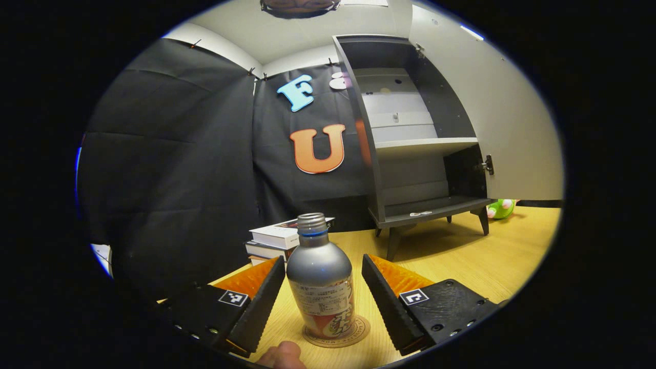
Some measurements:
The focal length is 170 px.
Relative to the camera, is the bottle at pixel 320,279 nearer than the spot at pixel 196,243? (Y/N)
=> Y
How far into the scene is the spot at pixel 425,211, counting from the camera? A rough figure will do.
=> 0.37 m
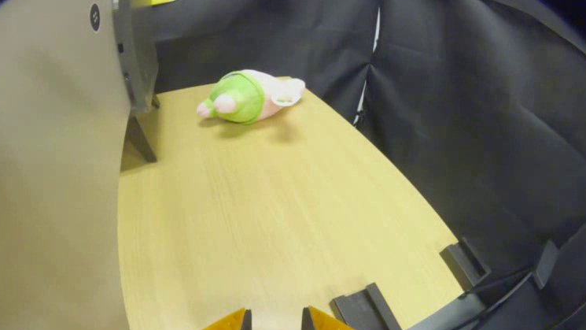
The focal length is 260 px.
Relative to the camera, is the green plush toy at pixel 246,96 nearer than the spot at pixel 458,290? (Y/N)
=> N
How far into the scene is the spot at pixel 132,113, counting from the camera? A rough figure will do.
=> 0.29 m
